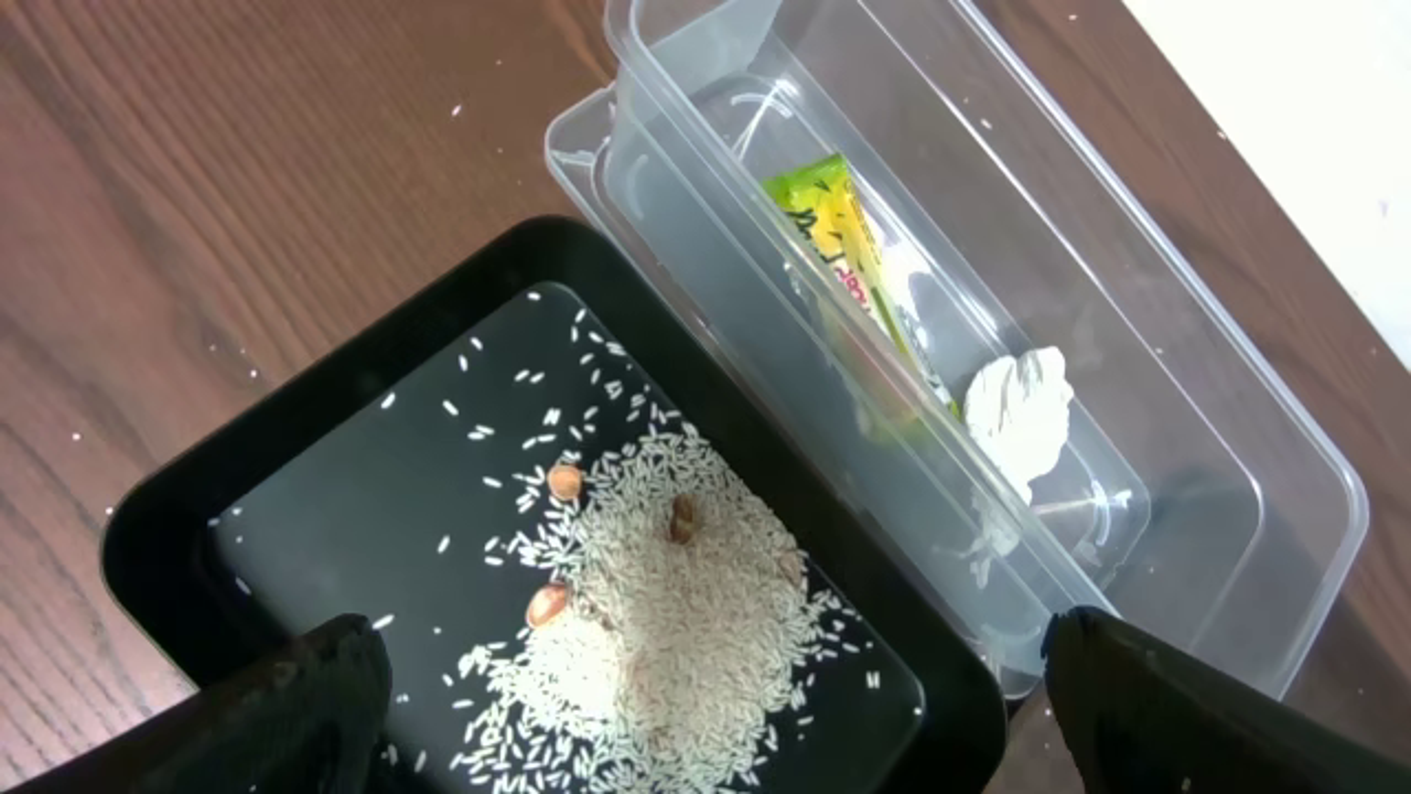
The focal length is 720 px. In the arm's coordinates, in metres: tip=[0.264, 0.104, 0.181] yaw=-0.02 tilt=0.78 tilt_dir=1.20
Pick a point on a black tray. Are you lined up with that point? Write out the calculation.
Black tray: pixel (331, 481)
Where the gripper would land if it went straight down: (543, 615)
Error right in the image ~ -0.080 m
Error up in the image ~ 0.046 m
Image right, in the arm's axes = (cos(yaw), sin(yaw)) = (cos(-0.02), sin(-0.02)) = (1.000, -0.020)
Image up, in the arm's axes = (-sin(yaw), cos(yaw)) = (0.020, 1.000)
Move = error right * image right + error up * image up = -0.080 * (1.000, -0.020) + 0.046 * (0.020, 1.000) = (-0.079, 0.048) m
Goal = tip + move = (0.264, 0.104) + (-0.079, 0.048) = (0.185, 0.152) m
Length of the move = sqrt((-0.079)**2 + 0.048**2) = 0.092 m
Lined up (within 0.02 m)? 0.092 >= 0.02, so no
